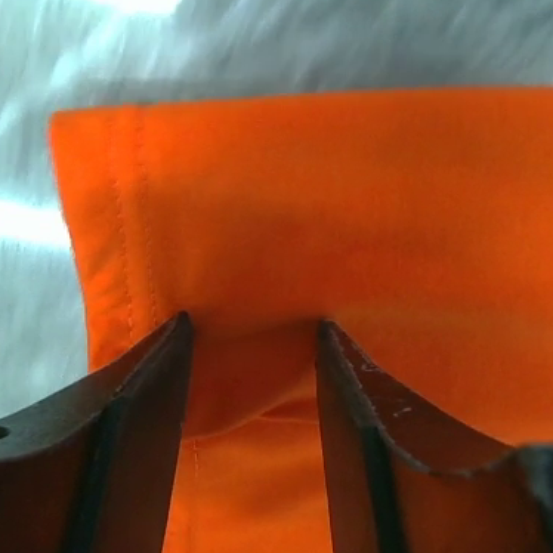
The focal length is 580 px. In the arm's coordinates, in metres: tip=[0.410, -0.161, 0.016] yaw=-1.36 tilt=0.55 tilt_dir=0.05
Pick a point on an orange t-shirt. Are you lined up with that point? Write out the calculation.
Orange t-shirt: pixel (425, 231)
Spot straight below the gripper: (251, 331)
Offset right in the picture ≈ 0.042 m
Offset up in the picture ≈ 0.028 m
Picture right, in the arm's axes = (cos(yaw), sin(yaw)) = (cos(-1.36), sin(-1.36)) = (0.209, -0.978)
Picture up, in the arm's axes = (-sin(yaw), cos(yaw)) = (0.978, 0.209)
Move = offset right * picture right + offset up * picture up = 0.042 * (0.209, -0.978) + 0.028 * (0.978, 0.209) = (0.036, -0.035) m
New position = tip + move = (0.410, -0.161) + (0.036, -0.035) = (0.446, -0.196) m
Distance to move = sqrt(0.036^2 + (-0.035)^2) = 0.050 m
Lined up (within 0.02 m)? 0.050 >= 0.02, so no
